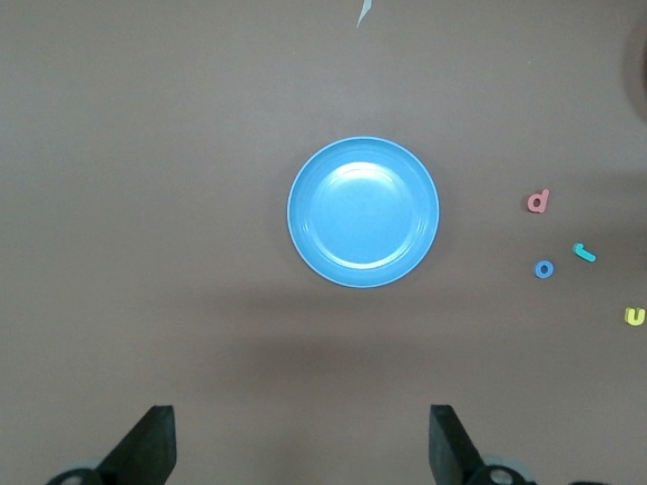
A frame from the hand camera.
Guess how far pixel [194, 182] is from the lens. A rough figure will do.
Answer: Approximately 23 inches
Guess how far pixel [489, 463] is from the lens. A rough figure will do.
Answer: Approximately 25 inches
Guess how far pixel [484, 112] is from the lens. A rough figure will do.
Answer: Approximately 22 inches
